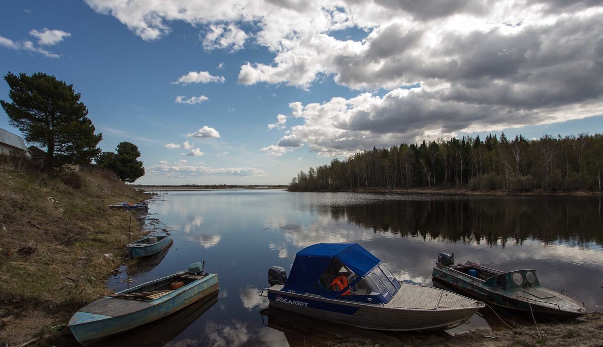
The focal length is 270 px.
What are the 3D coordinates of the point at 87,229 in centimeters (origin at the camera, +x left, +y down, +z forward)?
(1552, 408, 1986)

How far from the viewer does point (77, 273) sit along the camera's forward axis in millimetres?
13203

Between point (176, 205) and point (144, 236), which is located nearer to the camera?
point (144, 236)

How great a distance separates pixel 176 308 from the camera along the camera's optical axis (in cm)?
1112

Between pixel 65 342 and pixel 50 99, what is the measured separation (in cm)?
2970

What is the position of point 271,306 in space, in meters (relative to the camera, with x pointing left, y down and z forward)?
(1.34, 5.84, 12.08)

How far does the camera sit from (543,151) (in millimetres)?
72750

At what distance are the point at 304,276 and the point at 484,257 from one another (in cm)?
1469

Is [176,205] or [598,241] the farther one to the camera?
[176,205]

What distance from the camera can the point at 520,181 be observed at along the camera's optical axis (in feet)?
231

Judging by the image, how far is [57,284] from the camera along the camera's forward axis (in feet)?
37.4

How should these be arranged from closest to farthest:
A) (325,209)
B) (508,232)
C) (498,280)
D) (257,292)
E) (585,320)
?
1. (585,320)
2. (498,280)
3. (257,292)
4. (508,232)
5. (325,209)

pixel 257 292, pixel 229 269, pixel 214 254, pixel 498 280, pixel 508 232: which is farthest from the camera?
pixel 508 232

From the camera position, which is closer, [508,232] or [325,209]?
[508,232]

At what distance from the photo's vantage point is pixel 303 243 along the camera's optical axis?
78.8ft

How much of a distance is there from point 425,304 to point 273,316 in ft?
19.7

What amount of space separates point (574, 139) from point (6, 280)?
112 metres

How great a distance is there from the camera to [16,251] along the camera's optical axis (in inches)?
490

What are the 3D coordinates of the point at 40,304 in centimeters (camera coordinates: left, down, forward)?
(937, 469, 984)

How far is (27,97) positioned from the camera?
26547 mm

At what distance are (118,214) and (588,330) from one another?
124ft

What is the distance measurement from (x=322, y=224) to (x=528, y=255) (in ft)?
67.0

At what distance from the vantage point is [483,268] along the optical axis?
45.1 ft
